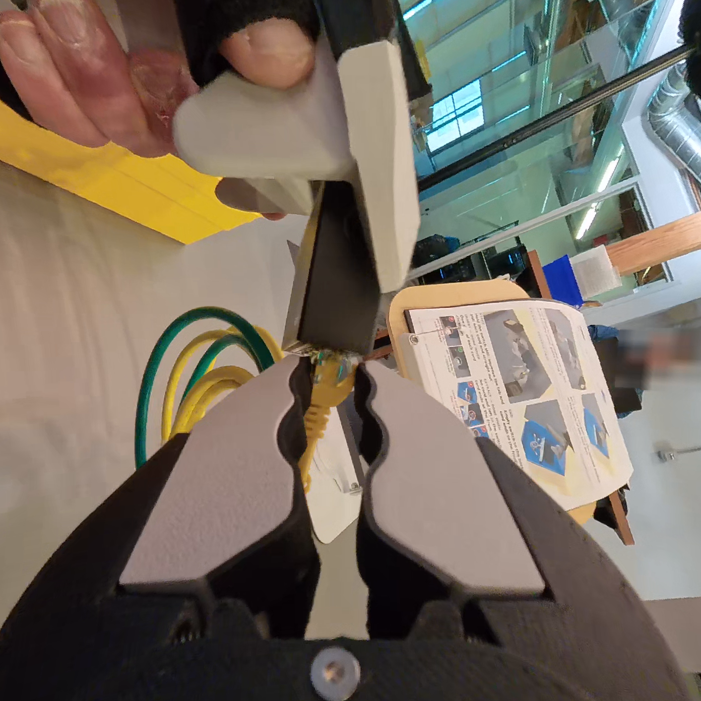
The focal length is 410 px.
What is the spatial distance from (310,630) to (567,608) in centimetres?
43.7

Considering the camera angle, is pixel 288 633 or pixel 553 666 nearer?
pixel 553 666

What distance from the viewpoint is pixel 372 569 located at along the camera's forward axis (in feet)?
0.234

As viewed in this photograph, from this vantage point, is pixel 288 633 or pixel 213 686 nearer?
pixel 213 686

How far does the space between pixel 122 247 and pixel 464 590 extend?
39.0 centimetres

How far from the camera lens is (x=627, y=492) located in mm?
4044

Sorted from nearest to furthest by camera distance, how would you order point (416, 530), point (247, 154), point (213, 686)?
point (213, 686), point (416, 530), point (247, 154)

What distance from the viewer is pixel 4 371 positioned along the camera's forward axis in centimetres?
23.3

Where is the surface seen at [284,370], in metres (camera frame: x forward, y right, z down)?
(0.116, -0.019, 0.007)

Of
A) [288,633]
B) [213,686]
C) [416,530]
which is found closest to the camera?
[213,686]

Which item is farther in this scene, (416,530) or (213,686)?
(416,530)

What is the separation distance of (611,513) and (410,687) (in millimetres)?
1975

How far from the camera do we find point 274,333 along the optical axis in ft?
1.829

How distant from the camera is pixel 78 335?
11.27 inches

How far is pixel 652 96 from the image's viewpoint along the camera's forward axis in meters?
3.587

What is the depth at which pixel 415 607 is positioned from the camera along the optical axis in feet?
0.216

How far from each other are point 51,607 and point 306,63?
0.125 metres

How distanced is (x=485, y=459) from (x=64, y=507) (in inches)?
10.32

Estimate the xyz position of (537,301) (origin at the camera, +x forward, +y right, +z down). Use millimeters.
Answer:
(611, 269, -62)

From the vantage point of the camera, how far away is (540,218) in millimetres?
3998

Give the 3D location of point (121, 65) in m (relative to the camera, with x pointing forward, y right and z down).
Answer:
(0.131, -0.070, -0.084)

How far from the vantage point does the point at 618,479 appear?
585 mm

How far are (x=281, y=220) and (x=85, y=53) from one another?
2.002ft
